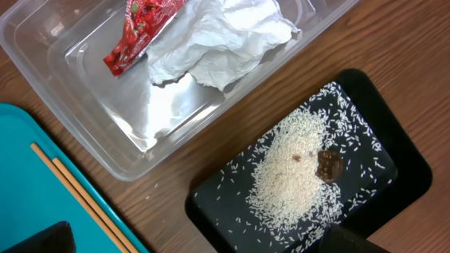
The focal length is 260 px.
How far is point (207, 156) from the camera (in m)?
0.34
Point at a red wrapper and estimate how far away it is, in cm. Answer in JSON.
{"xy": [138, 32], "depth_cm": 28.8}
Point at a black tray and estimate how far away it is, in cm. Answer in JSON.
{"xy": [389, 160], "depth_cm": 35.6}
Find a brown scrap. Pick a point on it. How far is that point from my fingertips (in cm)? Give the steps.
Where the fingertips would meet: pixel (195, 237), depth ≈ 9.5 cm
Brown scrap: pixel (329, 163), depth ≈ 34.4 cm
Ahead = object depth − fingertip depth = 34.4 − 9.5 = 24.9 cm
Right of the fingertips ≈ 17.8 cm
Down from the fingertips ≈ -0.7 cm
Straight-line distance = √(ahead² + right² + down²) = √(24.9² + 17.8² + (-0.7)²) = 30.6 cm
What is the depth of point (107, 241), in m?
0.34
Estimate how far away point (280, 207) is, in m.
0.35
